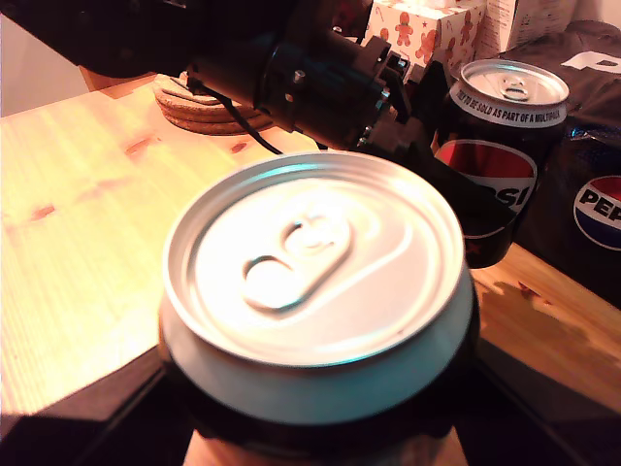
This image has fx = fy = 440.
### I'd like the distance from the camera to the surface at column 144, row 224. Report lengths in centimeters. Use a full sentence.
The surface at column 144, row 224 appears at a camera distance of 43.4 centimeters.

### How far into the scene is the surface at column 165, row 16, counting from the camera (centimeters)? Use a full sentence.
The distance from the camera to the surface at column 165, row 16 is 21.3 centimeters.

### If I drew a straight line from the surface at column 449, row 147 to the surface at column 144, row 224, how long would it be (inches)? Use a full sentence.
Going straight from the surface at column 449, row 147 to the surface at column 144, row 224 covers 12.4 inches.

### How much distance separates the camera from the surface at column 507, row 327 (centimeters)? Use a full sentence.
The estimated depth of the surface at column 507, row 327 from the camera is 33.7 centimeters.

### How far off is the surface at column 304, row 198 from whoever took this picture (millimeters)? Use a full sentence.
In this image, the depth of the surface at column 304, row 198 is roughly 86 millimeters.

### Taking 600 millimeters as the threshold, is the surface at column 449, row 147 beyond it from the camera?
no

